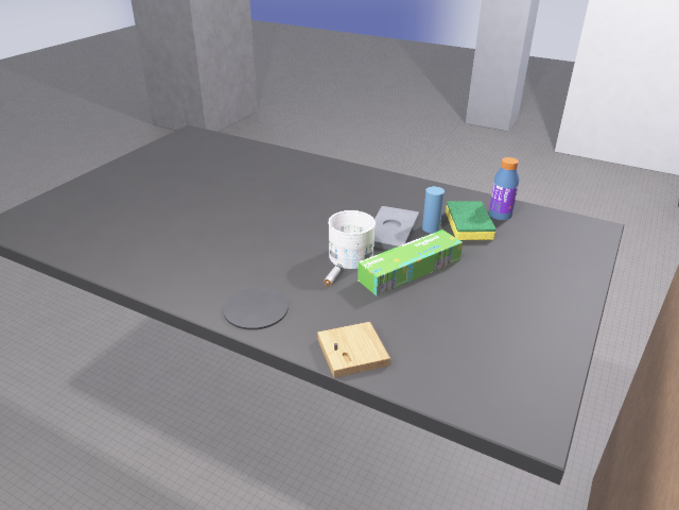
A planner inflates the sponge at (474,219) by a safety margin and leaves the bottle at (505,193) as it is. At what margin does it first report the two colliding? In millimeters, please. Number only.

15

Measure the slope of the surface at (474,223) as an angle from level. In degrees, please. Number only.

1

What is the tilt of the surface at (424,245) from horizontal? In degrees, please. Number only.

0

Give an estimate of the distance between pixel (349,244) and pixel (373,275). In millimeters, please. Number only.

81

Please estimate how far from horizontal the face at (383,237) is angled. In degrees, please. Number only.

2

